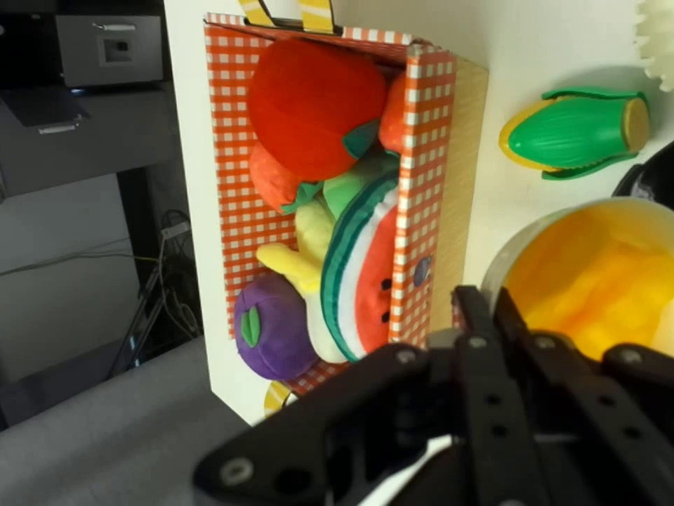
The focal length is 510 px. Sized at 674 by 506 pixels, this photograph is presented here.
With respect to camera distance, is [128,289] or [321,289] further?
[128,289]

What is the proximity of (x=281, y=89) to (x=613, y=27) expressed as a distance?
0.585 ft

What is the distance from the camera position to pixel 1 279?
2671 millimetres

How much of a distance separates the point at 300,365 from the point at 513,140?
0.237 metres

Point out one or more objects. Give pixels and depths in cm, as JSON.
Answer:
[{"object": "toy corn", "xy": [571, 133], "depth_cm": 24.9}, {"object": "checked box", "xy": [426, 183], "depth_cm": 28.2}, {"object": "tabletop", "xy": [549, 49], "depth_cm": 28.1}]

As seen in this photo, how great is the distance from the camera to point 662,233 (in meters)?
0.173

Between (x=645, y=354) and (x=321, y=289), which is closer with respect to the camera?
(x=645, y=354)

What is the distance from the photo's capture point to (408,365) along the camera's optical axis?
11.5 centimetres

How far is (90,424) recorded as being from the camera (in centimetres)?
159.0

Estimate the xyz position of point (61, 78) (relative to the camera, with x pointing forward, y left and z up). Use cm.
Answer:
(180.0, 90.7, 57.9)

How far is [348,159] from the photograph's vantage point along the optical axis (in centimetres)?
30.9

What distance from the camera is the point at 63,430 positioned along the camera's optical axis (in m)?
1.575

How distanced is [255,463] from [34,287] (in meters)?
3.102

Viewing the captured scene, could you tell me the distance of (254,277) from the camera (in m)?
0.465

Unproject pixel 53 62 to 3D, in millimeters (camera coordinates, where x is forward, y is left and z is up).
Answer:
(1801, 932, 629)

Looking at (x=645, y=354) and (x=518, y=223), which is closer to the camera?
(x=645, y=354)

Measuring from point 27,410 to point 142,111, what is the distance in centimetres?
197.3

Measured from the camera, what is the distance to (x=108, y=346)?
3213 mm
